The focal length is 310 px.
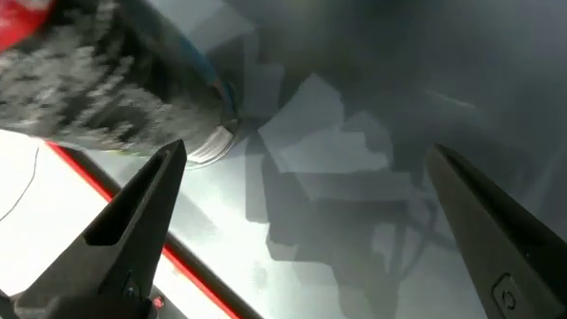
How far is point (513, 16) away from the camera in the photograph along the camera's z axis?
219 millimetres

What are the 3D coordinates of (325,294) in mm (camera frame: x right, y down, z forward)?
(26, 85, 195)

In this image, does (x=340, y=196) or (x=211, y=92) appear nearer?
(x=211, y=92)

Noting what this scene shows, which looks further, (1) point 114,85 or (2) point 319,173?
(2) point 319,173

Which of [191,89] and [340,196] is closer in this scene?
[191,89]

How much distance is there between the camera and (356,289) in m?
0.19

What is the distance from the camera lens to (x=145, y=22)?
0.322ft

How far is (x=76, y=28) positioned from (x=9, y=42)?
14mm

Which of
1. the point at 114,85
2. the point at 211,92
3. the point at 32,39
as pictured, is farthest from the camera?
the point at 211,92

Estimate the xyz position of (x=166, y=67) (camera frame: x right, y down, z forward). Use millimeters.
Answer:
(-41, -33, 111)

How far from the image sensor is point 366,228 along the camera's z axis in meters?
0.20

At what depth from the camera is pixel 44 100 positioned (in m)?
0.08

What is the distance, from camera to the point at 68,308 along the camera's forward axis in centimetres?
6.0

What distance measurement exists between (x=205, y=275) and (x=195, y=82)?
0.417ft

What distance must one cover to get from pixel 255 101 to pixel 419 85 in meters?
0.11

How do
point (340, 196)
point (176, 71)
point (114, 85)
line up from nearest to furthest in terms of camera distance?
point (114, 85) < point (176, 71) < point (340, 196)

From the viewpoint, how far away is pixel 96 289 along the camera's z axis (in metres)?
0.07

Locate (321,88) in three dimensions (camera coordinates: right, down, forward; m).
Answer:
(0.026, -0.049, 0.218)

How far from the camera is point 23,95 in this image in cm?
7.3

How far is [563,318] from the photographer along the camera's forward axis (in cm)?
6.3

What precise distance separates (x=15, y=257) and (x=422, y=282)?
0.900 ft

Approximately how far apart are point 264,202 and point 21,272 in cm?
17.6

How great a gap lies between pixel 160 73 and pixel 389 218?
6.28 inches
